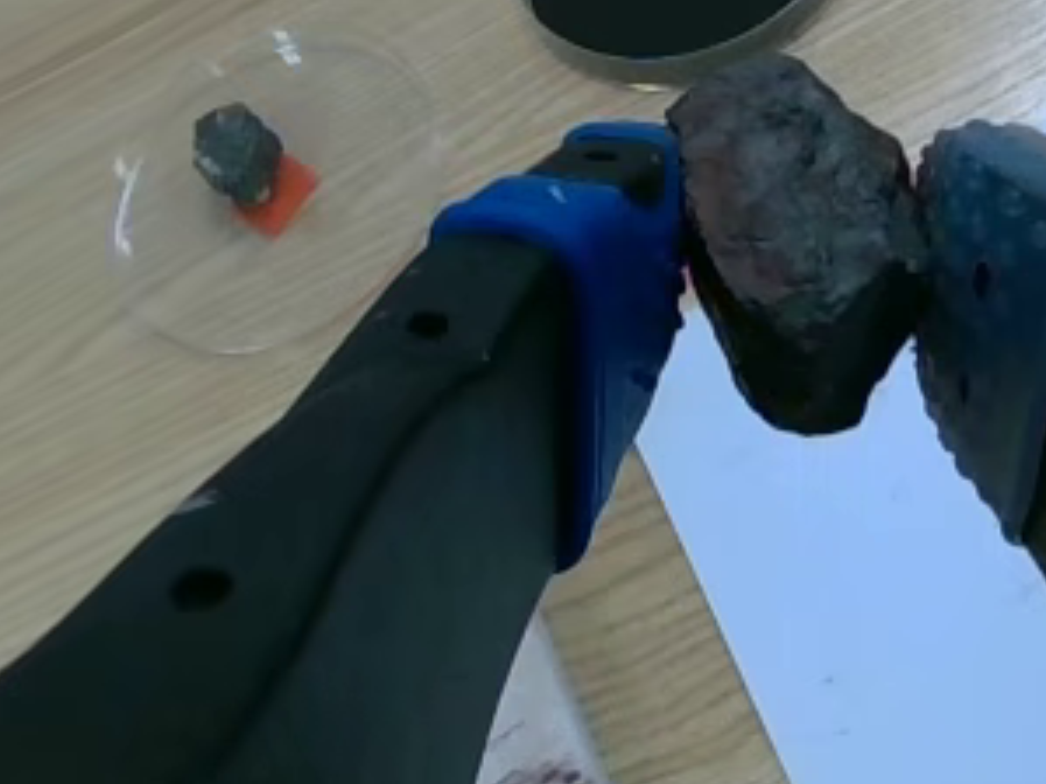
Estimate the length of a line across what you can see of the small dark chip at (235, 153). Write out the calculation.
Physical size ≈ 2.6 cm
Edges: (200, 118), (274, 192)
Size in pixels = √((274 − 200)² + (192 − 118)²) = 105 px
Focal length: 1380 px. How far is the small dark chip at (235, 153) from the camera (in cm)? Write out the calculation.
Depth = focal length × physical size ÷ size in pixels = 1380 × 2.6 ÷ 105 = 34.2 cm
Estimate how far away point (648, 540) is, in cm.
28.0
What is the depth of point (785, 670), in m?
0.26
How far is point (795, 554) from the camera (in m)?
0.27
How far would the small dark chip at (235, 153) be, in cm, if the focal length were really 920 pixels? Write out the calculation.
Depth = focal length × physical size ÷ size in pixels = 920 × 2.6 ÷ 105 = 22.8 cm
